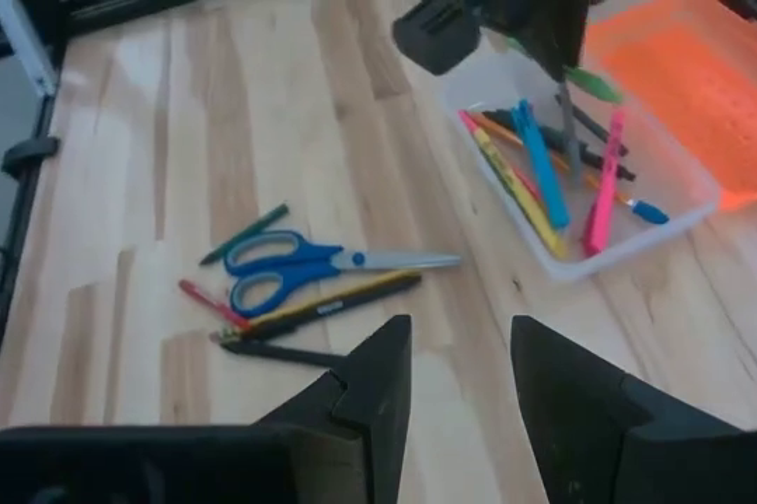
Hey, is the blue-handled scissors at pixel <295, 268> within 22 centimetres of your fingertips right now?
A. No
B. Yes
A. No
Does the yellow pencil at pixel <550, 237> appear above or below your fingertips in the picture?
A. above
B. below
A. above
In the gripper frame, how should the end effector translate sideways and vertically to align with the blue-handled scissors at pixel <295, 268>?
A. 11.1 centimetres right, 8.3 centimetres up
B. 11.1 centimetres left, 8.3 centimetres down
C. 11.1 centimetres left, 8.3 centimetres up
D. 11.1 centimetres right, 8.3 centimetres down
B. 11.1 centimetres left, 8.3 centimetres down
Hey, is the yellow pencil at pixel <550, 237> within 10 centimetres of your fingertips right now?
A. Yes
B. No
B. No
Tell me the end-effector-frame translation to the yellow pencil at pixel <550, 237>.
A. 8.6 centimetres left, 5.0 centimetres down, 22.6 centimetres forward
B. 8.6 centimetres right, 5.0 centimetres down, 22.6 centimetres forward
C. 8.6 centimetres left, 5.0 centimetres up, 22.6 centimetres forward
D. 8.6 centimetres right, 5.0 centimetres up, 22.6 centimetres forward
B. 8.6 centimetres right, 5.0 centimetres down, 22.6 centimetres forward
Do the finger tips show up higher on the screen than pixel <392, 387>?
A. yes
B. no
A. yes
